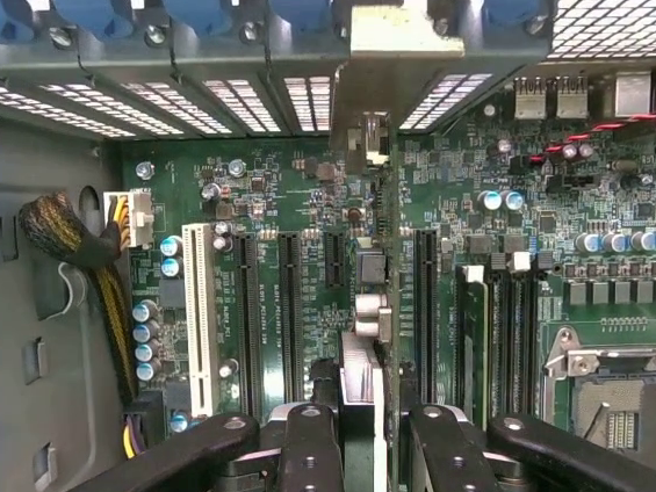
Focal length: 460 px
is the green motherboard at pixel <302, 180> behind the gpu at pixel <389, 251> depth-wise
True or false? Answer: True.
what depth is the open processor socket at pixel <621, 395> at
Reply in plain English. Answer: By my estimate, the open processor socket at pixel <621, 395> is 21.1 centimeters from the camera.
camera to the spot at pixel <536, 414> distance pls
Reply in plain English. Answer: In camera coordinates, the spot at pixel <536, 414> has a depth of 21.3 centimeters.
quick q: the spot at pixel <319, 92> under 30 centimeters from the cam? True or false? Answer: True.
